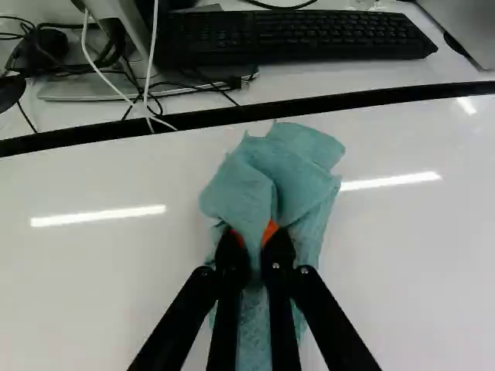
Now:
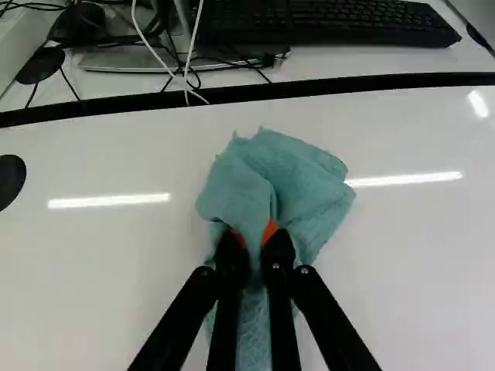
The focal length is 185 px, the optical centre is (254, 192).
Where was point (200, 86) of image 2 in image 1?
[163, 113]
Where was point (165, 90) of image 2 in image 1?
[126, 118]
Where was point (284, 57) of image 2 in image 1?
[251, 79]
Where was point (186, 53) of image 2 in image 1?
[144, 79]
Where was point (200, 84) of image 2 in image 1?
[162, 110]
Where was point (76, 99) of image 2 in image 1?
[34, 132]
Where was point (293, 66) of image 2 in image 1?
[262, 86]
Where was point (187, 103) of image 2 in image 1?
[152, 131]
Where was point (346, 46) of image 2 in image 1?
[317, 63]
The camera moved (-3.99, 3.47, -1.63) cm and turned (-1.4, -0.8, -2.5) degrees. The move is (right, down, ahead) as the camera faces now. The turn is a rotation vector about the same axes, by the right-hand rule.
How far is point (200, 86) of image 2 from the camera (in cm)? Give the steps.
Match in image 1: (163, 113)
Lens distortion: small
With the camera's turn undone = (163, 113) rotated by (1.4, 0.8, 2.5) degrees = (169, 104)
Shift in x = 169 - 200 = -31 px
Pixels from centre = 169 - 254 = -85 px
Depth = (focal length * move right - pixels from centre * move ahead) / shift = (185 * (-3.99) - (-85) * (-1.63)) / (-31) = (-738.15 - 138.55) / (-31) = -876.7 / (-31) = 28.3 cm
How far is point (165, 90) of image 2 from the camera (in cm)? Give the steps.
Match in image 1: (126, 118)
Lens distortion: small
With the camera's turn undone = (126, 118) rotated by (1.4, 0.8, 2.5) degrees = (132, 108)
Shift in x = 132 - 165 = -33 px
Pixels from centre = 132 - 254 = -122 px
Depth = (focal length * move right - pixels from centre * move ahead) / shift = (185 * (-3.99) - (-122) * (-1.63)) / (-33) = (-738.15 - 198.86) / (-33) = -937.01 / (-33) = 28.4 cm
